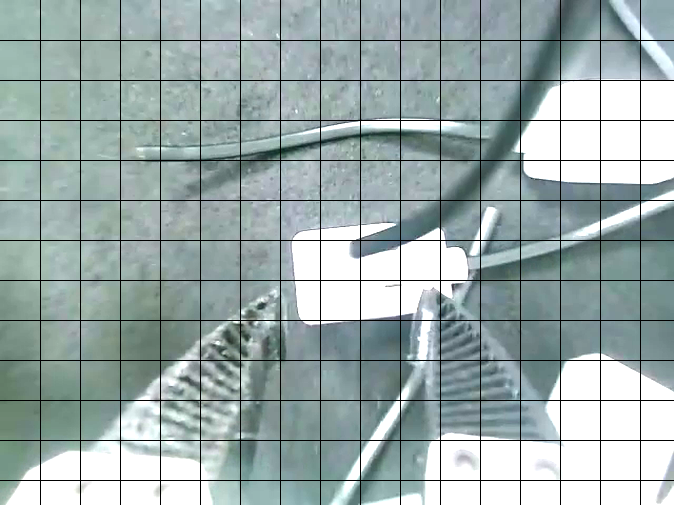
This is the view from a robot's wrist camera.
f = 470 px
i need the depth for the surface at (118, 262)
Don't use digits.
sixteen centimetres
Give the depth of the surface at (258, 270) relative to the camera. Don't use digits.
sixteen centimetres
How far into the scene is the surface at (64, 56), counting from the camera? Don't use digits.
seventeen centimetres
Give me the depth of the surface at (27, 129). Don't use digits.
seventeen centimetres
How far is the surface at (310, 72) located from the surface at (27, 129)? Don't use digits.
ten centimetres
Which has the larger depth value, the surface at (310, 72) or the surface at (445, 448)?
the surface at (310, 72)
